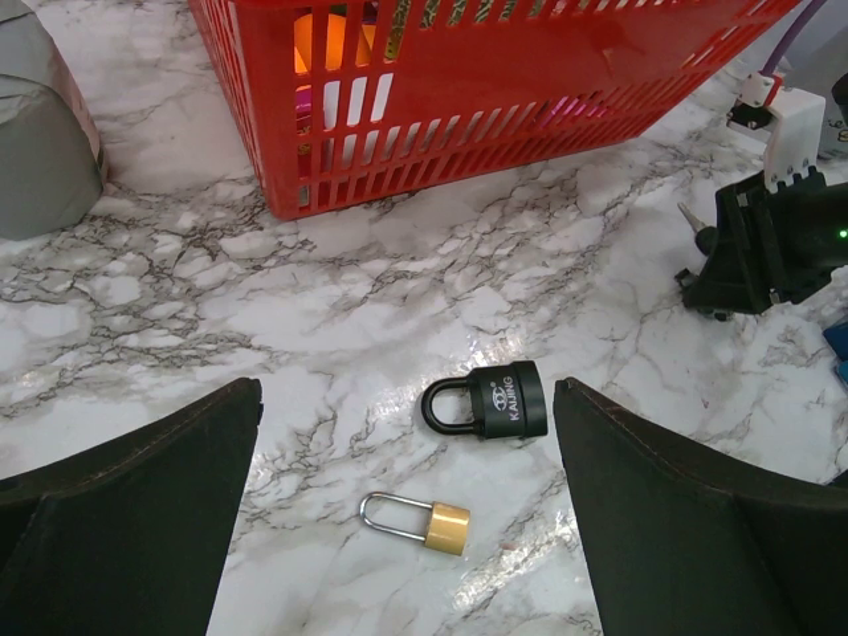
Someone facing the camera is told to glance toward the marble. With 12 o'clock straight ahead, should they glance nearer 3 o'clock or 9 o'clock? 3 o'clock
To spot the marble near the end of an edge-to-edge sweep of the photo, should the sweep begin at the right or left edge? right
